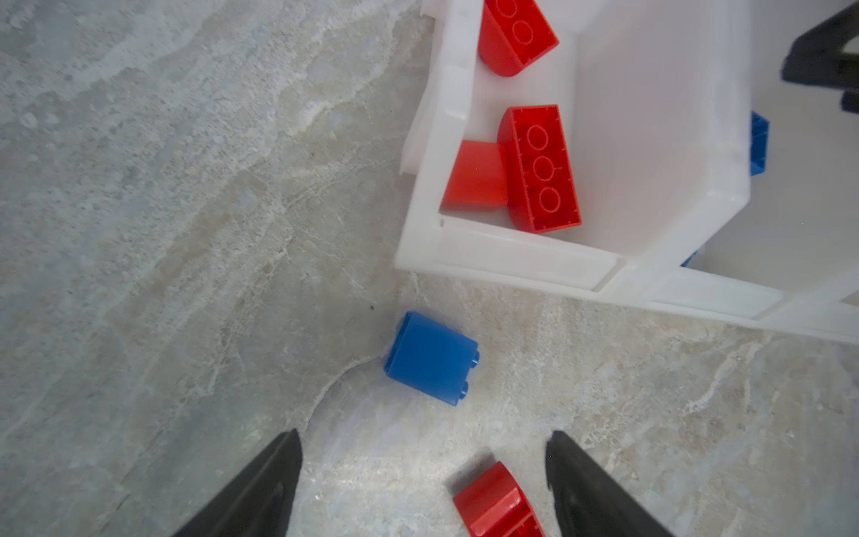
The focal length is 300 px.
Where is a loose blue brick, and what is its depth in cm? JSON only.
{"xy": [430, 358], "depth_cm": 14.5}
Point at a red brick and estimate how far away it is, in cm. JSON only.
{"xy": [495, 505], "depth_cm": 14.5}
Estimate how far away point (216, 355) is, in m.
0.136
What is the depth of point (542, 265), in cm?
13.8
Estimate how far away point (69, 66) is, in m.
0.130
